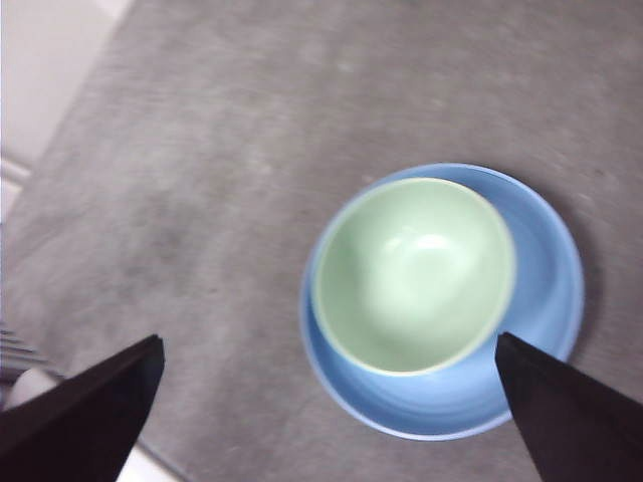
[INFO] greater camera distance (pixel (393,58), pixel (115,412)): pixel (393,58)
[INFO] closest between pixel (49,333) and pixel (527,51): pixel (527,51)
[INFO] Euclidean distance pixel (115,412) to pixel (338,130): 387 millimeters
